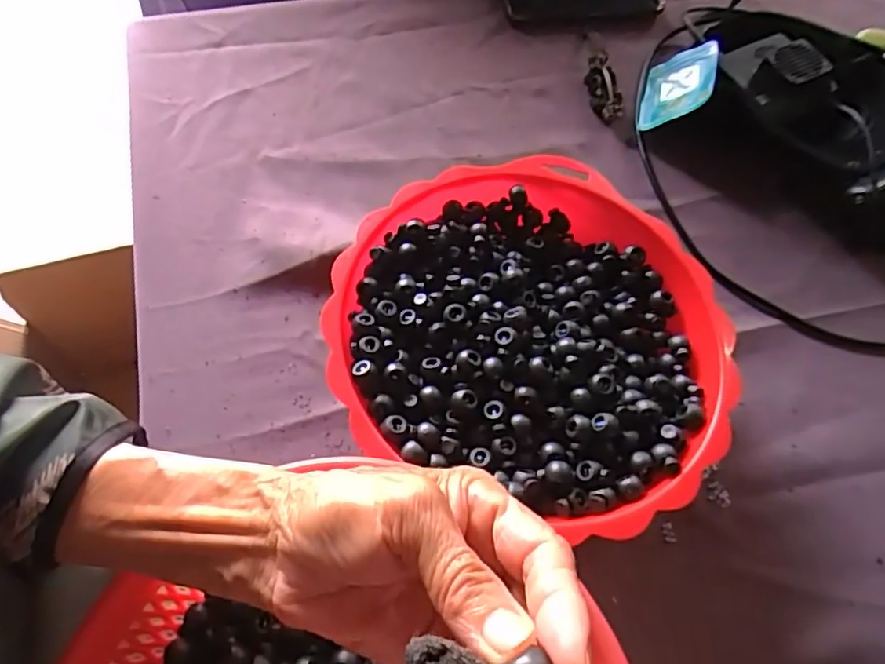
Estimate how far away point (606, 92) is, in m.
0.550
